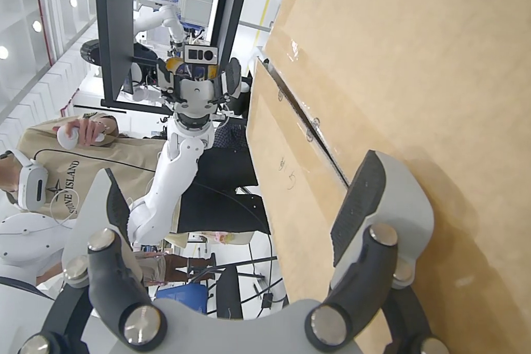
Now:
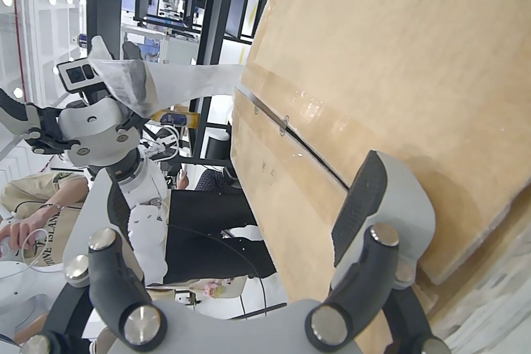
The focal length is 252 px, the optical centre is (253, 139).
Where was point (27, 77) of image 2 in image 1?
[45, 9]
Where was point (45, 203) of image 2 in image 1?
[64, 151]
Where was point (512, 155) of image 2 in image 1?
moved
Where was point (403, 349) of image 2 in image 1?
on the gripper
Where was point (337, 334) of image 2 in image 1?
on the gripper
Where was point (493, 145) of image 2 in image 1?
moved
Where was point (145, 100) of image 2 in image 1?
moved
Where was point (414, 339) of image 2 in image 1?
on the gripper
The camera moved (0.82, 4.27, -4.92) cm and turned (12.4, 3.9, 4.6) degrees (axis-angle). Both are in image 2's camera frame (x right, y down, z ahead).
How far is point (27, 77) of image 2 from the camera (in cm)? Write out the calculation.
In image 1: (45, 9)
Lens distortion: too large to triangulate
Estimated depth ≈ 421.6 cm
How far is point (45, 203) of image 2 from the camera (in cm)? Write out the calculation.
In image 1: (64, 151)
Lens distortion: too large to triangulate
Estimated depth ≈ 84.3 cm
